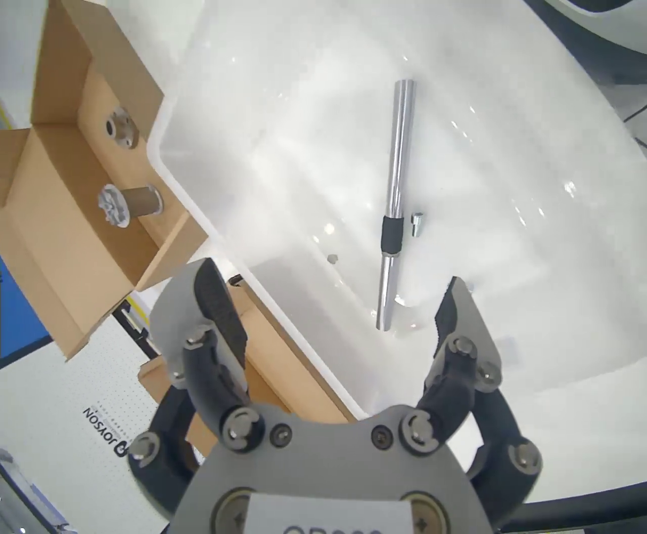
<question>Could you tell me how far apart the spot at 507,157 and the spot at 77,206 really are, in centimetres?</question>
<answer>It comes to 52 cm.</answer>
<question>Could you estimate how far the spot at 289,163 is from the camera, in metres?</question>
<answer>Somewhere near 0.24 m.</answer>
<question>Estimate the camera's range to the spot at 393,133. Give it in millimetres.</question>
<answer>186 mm or so.</answer>
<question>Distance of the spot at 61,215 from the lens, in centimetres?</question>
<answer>Somewhere near 35 cm.</answer>
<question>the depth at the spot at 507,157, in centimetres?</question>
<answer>Somewhere near 16 cm.</answer>
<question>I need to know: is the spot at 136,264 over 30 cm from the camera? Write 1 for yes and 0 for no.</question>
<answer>1</answer>
